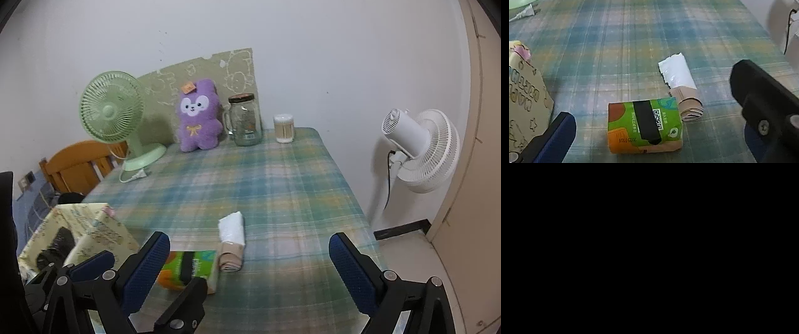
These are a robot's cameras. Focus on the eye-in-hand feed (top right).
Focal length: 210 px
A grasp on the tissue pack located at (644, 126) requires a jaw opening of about 7.1 centimeters.
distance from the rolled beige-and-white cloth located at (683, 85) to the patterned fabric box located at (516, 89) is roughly 17.9 centimeters
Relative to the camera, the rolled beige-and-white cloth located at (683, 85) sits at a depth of 24.1 centimeters.
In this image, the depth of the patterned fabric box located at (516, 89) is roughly 14.2 centimeters.
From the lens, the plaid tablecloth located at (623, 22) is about 37.2 centimeters away.
